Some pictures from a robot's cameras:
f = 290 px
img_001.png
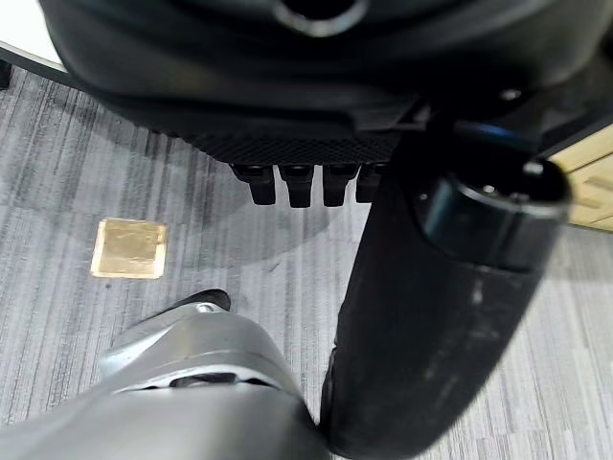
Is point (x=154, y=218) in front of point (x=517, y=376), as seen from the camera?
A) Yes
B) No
A
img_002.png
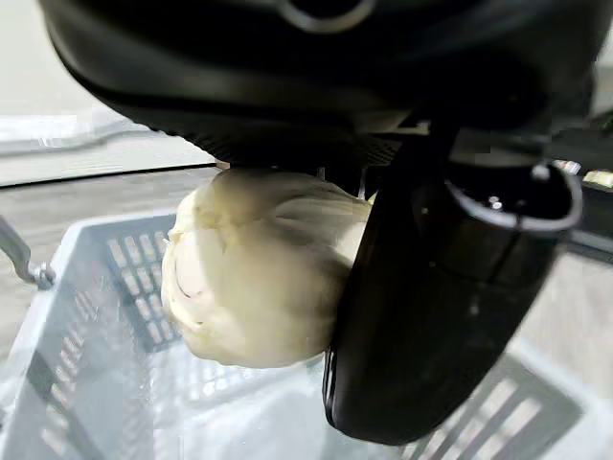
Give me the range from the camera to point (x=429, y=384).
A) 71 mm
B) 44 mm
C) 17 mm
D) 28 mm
A
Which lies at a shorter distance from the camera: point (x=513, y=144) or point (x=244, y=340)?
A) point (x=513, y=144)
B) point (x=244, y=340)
A
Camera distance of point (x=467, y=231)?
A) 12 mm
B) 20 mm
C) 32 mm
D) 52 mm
D
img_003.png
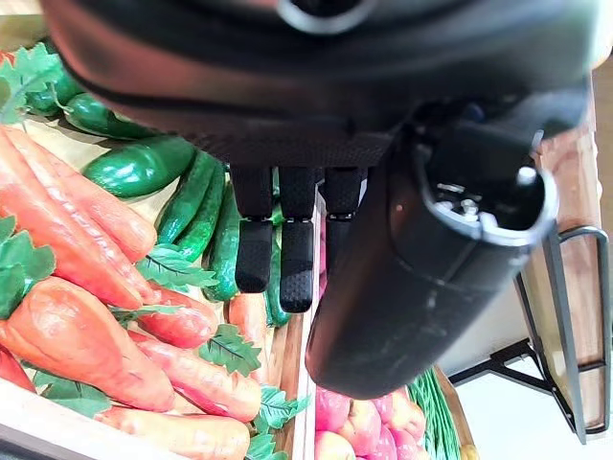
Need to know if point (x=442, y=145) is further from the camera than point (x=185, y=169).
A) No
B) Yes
A
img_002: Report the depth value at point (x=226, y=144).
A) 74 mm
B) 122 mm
A
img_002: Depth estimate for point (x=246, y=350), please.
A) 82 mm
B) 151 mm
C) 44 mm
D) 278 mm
A
